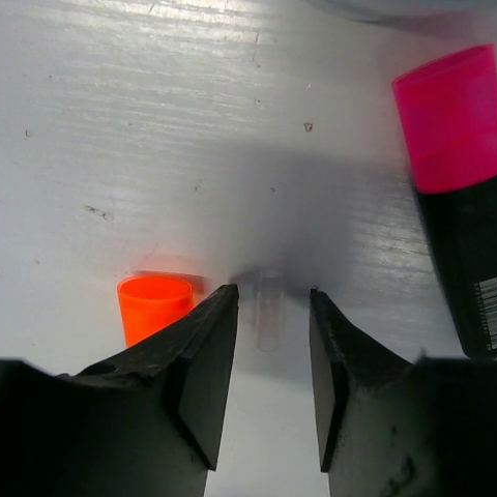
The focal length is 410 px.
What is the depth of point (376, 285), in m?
0.147
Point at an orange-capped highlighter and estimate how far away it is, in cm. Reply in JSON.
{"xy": [154, 300], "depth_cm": 13.8}
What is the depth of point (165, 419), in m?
0.066
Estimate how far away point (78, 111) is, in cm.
12.3
